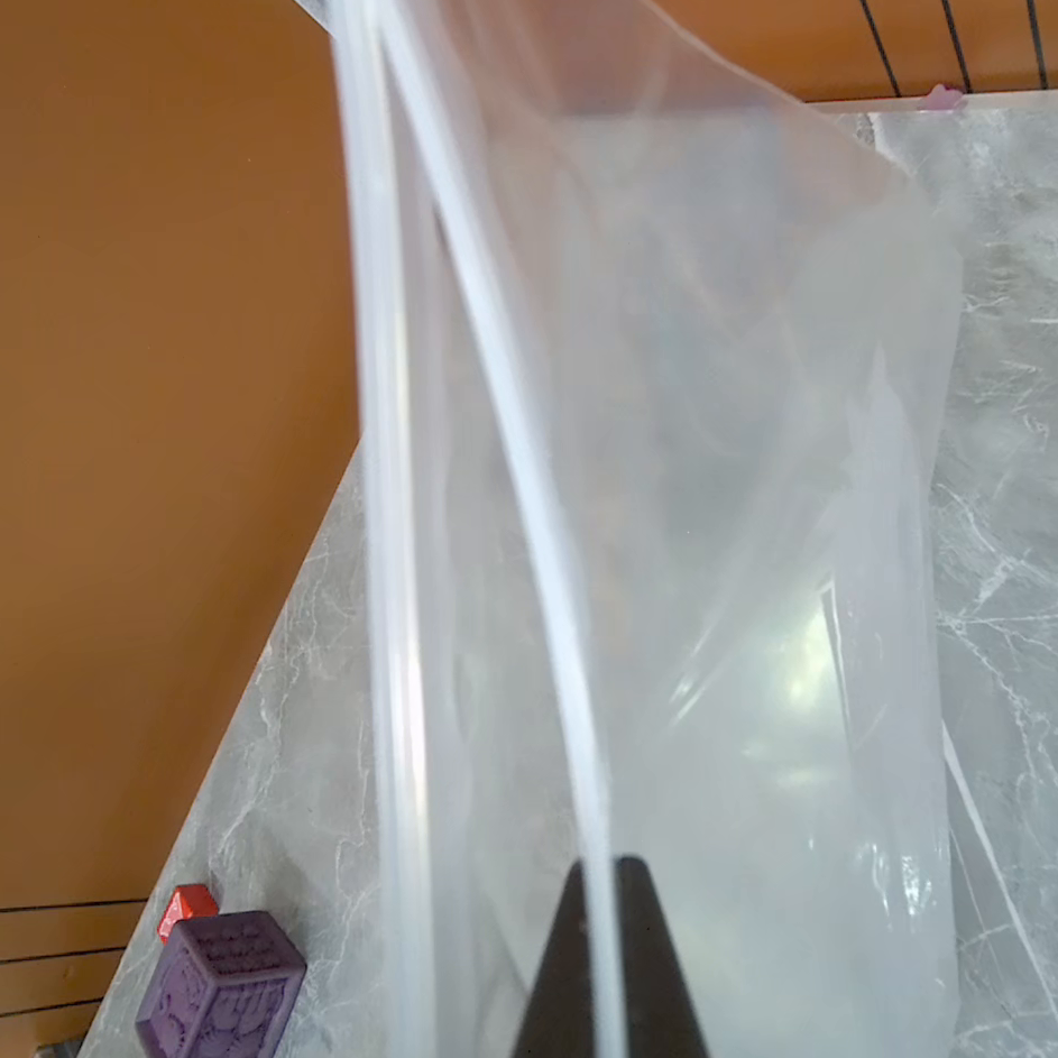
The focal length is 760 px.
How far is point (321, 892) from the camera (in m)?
0.43
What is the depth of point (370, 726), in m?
0.45
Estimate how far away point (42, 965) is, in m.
0.53
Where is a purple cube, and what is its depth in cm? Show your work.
Pixel: (222, 990)
Endpoints: (151, 980), (285, 1030)
Span in pixels = √((285 - 151)² + (1030 - 980)²) = 143 px
Actual span ≈ 7.6 cm
Distance = focal length × actual span / span in pixels = 760 × 7.6 / 143 = 40.4 cm
